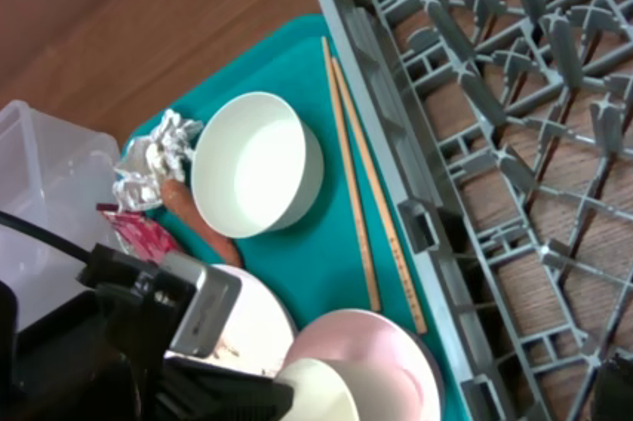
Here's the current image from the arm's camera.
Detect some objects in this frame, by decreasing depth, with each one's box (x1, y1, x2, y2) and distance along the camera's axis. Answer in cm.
1. crumpled foil wrapper: [113, 110, 203, 212]; 47.0 cm
2. white bowl: [191, 92, 323, 239]; 42.7 cm
3. wooden chopstick: [331, 58, 427, 335]; 36.4 cm
4. wooden chopstick: [322, 37, 381, 311]; 36.3 cm

